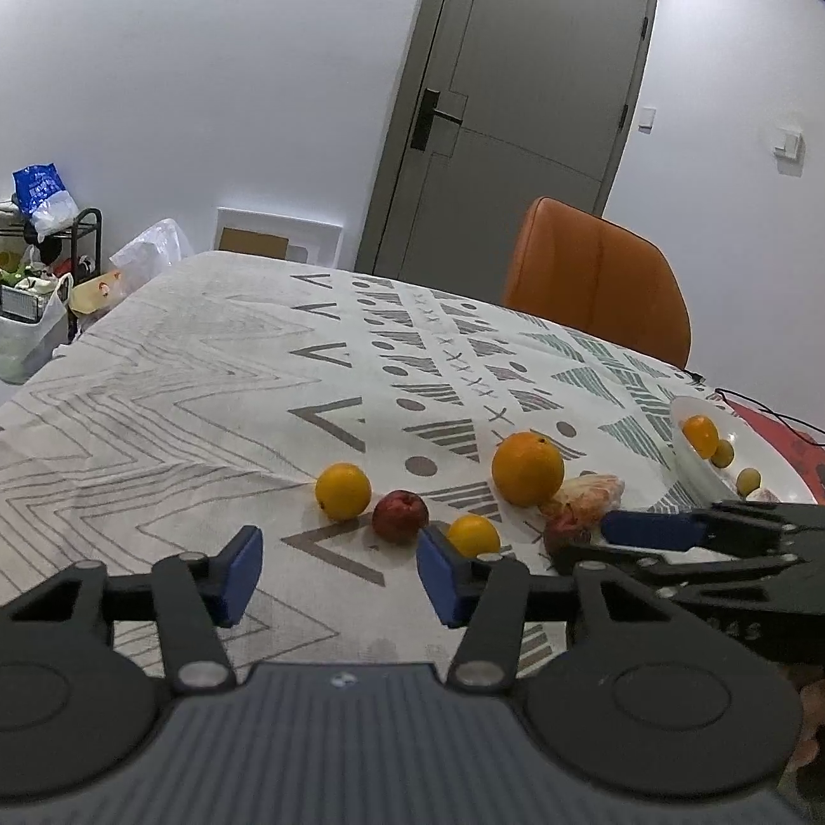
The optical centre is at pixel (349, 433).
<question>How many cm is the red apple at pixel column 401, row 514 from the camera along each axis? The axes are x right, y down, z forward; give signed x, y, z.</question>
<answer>2.5, 3.9, 20.0</answer>
